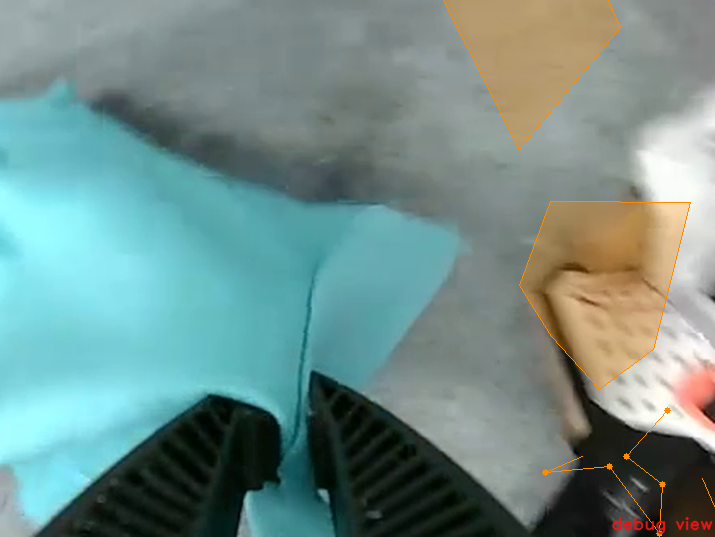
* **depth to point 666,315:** 9.9 in
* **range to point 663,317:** 9.9 in
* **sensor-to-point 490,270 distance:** 11.3 in
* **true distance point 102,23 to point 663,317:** 9.1 in
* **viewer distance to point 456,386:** 11.3 in
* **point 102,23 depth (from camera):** 11.3 in
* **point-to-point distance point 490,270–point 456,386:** 1.8 in
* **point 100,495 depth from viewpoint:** 3.7 in
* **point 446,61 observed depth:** 11.3 in
